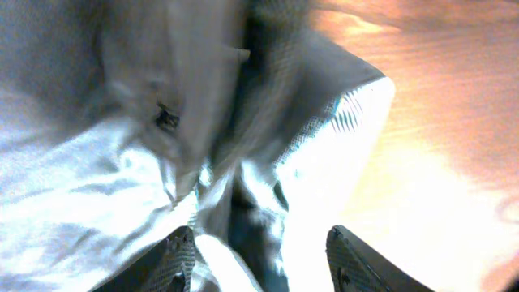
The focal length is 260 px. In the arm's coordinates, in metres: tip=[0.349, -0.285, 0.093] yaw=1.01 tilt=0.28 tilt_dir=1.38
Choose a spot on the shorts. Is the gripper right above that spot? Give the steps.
Shorts: at (122, 162)
Where the gripper would land: (224, 149)
Error right in the picture ≈ -0.068 m
Error up in the picture ≈ -0.008 m
Picture right, in the arm's axes = (cos(yaw), sin(yaw)) = (cos(1.01), sin(1.01)) = (0.532, 0.847)
Picture up, in the arm's axes = (-sin(yaw), cos(yaw)) = (-0.847, 0.532)
Move = error right × picture right + error up × picture up = -0.068 × (0.532, 0.847) + (-0.008) × (-0.847, 0.532) = (-0.029, -0.062) m
Target = tip + move = (0.349, -0.285) + (-0.029, -0.062) = (0.320, -0.347) m
Distance to move = √((-0.029)² + (-0.062)²) = 0.068 m
Lined up (within 0.02 m)? 0.068 ≥ 0.02, so no
